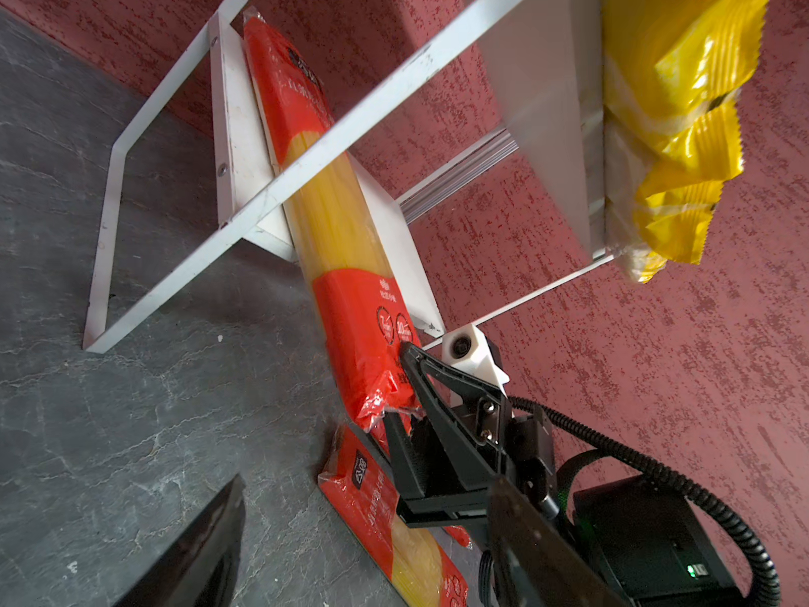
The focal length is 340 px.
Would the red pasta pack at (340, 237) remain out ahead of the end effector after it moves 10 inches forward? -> no
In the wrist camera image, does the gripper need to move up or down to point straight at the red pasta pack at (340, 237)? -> up
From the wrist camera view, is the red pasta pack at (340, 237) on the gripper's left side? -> yes
